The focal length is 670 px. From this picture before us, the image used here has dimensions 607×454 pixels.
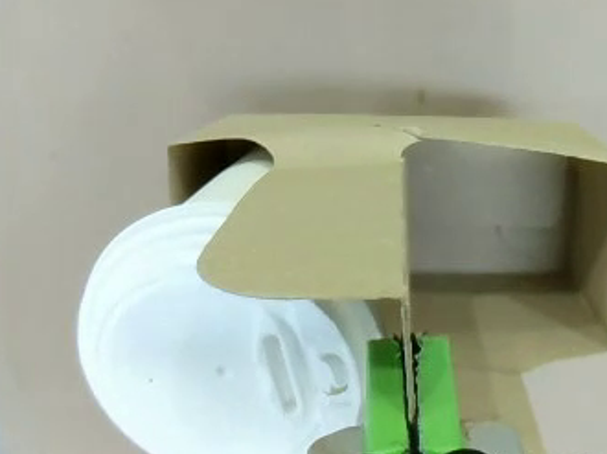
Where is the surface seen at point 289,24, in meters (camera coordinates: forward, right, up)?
(0.407, -0.010, 0.127)

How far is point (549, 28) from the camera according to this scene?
0.384 metres

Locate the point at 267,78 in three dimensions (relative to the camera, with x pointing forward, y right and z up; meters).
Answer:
(0.417, -0.024, 0.094)

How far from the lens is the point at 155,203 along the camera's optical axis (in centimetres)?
44.7

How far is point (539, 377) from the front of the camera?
1.432ft

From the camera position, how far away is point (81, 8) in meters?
0.423

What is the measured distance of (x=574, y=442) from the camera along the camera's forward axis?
44.3 centimetres

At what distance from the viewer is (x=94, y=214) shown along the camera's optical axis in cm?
45.6

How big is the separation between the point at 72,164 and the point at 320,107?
17.9 centimetres

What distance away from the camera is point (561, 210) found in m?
0.390

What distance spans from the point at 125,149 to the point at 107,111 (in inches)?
1.15

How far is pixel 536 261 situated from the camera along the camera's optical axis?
0.398 metres

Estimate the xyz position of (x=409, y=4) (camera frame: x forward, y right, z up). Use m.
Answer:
(0.393, 0.063, 0.138)

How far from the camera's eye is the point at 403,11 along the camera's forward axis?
39.5 centimetres
